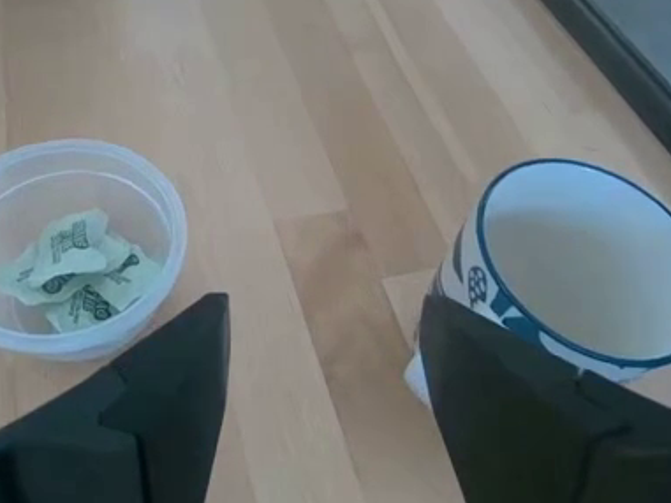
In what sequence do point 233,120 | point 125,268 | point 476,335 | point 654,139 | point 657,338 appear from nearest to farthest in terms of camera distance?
point 476,335 → point 657,338 → point 125,268 → point 233,120 → point 654,139

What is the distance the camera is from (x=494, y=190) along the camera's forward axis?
0.216 metres

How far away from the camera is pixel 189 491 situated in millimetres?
75

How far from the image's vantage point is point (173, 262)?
9.08 inches

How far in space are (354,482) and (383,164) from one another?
0.629 feet

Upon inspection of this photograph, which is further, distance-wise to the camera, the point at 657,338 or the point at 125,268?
the point at 125,268

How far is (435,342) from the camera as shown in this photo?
0.330ft

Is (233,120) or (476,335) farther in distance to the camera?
(233,120)

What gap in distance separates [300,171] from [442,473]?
18.3 cm

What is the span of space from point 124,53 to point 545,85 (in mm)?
308

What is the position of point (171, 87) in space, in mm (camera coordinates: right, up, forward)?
(-108, 109, 362)

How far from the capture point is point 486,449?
0.084 meters

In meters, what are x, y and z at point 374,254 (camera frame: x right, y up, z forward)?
(0.021, -0.001, 0.323)

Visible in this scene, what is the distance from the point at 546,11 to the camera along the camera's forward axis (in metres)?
0.500

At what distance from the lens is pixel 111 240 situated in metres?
0.272

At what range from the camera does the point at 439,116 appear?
0.397 meters

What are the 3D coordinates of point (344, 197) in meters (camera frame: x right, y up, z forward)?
(0.004, 0.032, 0.341)

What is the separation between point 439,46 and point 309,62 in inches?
4.25

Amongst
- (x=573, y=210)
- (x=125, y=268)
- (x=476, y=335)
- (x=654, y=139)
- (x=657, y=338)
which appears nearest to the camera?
(x=476, y=335)

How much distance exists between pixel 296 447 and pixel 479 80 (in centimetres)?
30.2

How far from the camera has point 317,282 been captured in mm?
306

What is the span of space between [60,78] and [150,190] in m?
0.151

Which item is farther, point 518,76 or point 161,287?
point 518,76
